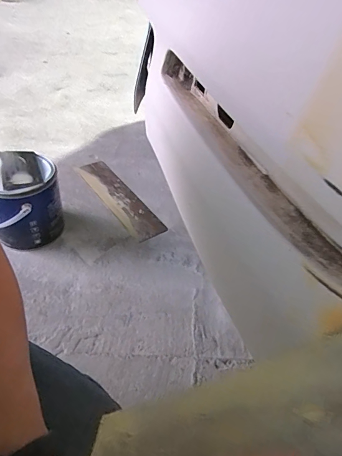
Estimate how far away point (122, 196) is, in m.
0.972
